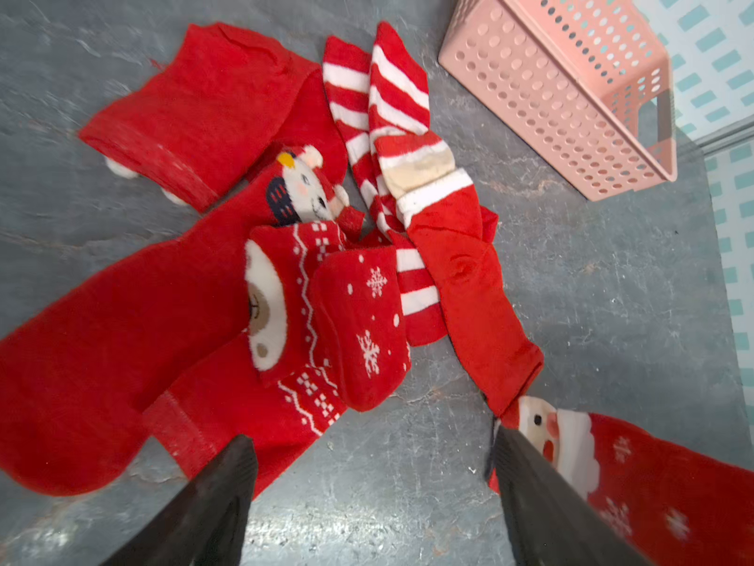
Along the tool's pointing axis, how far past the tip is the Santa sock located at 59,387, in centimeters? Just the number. 4.8
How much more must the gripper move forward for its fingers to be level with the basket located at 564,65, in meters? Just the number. 0.265
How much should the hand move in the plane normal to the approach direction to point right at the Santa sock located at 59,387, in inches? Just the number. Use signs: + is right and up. (-5.8, -0.9)
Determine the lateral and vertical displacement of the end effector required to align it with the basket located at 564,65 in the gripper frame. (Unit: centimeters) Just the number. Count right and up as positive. (17.0, 11.6)
